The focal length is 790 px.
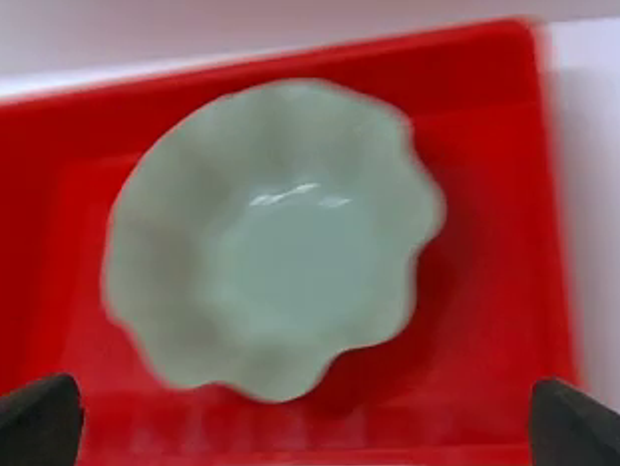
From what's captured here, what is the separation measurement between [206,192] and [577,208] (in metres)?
0.26

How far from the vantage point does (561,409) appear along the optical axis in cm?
12.6

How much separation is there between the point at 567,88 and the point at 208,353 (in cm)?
31.7

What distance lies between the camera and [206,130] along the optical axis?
1.834 feet

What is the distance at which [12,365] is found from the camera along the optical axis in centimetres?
59.3

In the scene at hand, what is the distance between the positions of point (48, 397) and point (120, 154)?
1.751ft

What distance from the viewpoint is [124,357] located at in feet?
1.88

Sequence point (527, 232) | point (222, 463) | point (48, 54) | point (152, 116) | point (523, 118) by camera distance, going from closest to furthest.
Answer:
1. point (222, 463)
2. point (527, 232)
3. point (523, 118)
4. point (152, 116)
5. point (48, 54)

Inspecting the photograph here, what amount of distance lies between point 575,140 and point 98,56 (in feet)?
1.31

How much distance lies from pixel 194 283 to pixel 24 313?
164mm

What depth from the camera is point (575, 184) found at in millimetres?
535

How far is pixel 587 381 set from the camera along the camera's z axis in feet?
1.56

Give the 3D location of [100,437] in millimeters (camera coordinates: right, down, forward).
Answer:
(-149, 146, 550)

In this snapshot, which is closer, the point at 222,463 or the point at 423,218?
the point at 222,463

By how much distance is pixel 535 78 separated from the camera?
487mm

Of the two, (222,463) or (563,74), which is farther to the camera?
(563,74)

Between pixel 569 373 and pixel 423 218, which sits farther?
pixel 423 218

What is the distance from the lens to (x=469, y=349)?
1.648ft

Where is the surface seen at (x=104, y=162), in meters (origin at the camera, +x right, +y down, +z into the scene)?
(-0.168, -0.057, 0.654)

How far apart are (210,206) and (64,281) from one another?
147 mm

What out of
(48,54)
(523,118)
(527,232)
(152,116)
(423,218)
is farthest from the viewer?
(48,54)

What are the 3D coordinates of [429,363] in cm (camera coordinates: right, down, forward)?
(7.8, 8.6, 50.6)

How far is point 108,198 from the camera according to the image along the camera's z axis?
2.097ft
